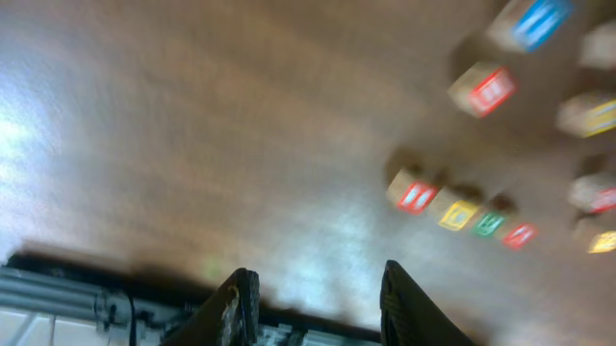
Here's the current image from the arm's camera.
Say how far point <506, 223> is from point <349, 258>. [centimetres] 20.3 cm
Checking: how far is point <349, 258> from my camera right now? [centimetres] 38.4 cm
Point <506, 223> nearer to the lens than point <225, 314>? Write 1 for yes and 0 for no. 0
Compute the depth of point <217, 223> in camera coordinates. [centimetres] 33.5 cm
